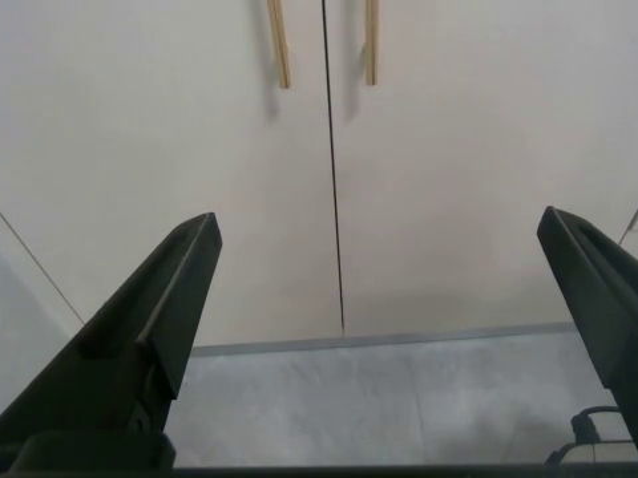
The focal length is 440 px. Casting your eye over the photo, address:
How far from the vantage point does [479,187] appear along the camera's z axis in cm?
49.8

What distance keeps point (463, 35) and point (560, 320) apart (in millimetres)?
511

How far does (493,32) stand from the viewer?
1.235ft

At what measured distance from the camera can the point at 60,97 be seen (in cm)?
41.5

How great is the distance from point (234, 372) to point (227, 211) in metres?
0.370

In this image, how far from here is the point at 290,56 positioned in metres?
0.398

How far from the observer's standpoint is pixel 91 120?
0.429 m

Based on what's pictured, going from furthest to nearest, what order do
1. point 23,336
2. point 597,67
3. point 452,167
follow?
point 23,336
point 452,167
point 597,67

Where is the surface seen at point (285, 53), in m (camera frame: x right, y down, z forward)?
(-0.029, -0.157, 0.372)

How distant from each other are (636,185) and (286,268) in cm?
44.3

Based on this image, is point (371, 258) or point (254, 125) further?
point (371, 258)

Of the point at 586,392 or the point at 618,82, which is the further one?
the point at 586,392

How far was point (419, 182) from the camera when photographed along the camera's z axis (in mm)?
491

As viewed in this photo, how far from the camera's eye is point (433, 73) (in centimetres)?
40.8

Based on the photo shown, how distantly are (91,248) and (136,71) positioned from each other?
25.2 centimetres

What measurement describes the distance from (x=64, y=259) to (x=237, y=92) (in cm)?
33.2

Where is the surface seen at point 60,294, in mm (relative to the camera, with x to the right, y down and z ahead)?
(-353, 76, 617)

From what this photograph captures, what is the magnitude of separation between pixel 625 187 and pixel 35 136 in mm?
650

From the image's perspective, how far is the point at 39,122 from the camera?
43.3 centimetres

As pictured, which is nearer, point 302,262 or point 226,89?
point 226,89

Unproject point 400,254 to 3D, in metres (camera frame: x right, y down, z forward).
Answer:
(0.106, 0.020, 0.566)

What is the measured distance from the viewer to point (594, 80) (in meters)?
0.406

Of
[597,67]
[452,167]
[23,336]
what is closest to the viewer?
[597,67]
